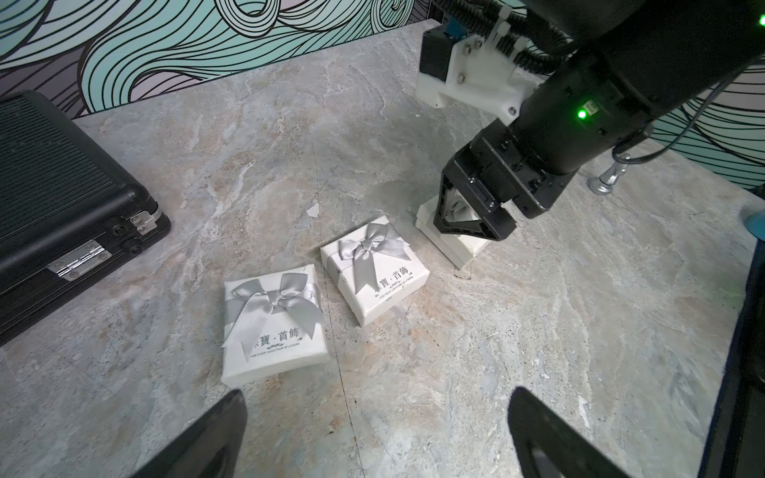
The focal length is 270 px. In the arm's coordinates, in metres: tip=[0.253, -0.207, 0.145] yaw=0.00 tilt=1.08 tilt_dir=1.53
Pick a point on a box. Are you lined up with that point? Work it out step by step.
Box: at (399, 274)
Going straight down, the gripper lands at: (363, 422)
Error right in the image: about 0.028 m
Error up in the image: about 0.103 m
Image right, in the arm's axes = (cos(yaw), sin(yaw)) = (cos(0.00), sin(0.00)) = (1.000, 0.000)
Image up, in the arm's axes = (-sin(yaw), cos(yaw)) = (0.000, 1.000)
Move = error right * image right + error up * image up = 0.028 * (1.000, 0.000) + 0.103 * (0.000, 1.000) = (0.028, 0.103) m
Target = tip + move = (0.253, -0.207) + (0.028, 0.103) = (0.281, -0.104) m
Length of the move = sqrt(0.028^2 + 0.103^2) = 0.107 m
Lined up (within 0.02 m)? 0.107 >= 0.02, so no
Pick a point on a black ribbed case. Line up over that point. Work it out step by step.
Black ribbed case: at (75, 203)
Going straight down, the gripper lands at: (363, 422)
Error right in the image: about -0.243 m
Error up in the image: about 0.138 m
Image right, in the arm's axes = (cos(yaw), sin(yaw)) = (cos(0.00), sin(0.00)) = (1.000, 0.000)
Image up, in the arm's axes = (-sin(yaw), cos(yaw)) = (0.000, 1.000)
Move = error right * image right + error up * image up = -0.243 * (1.000, 0.000) + 0.138 * (0.000, 1.000) = (-0.243, 0.138) m
Target = tip + move = (0.253, -0.207) + (-0.243, 0.138) = (0.010, -0.069) m
Length of the move = sqrt((-0.243)^2 + 0.138^2) = 0.279 m
Lined up to begin with (within 0.02 m)? 0.279 >= 0.02, so no
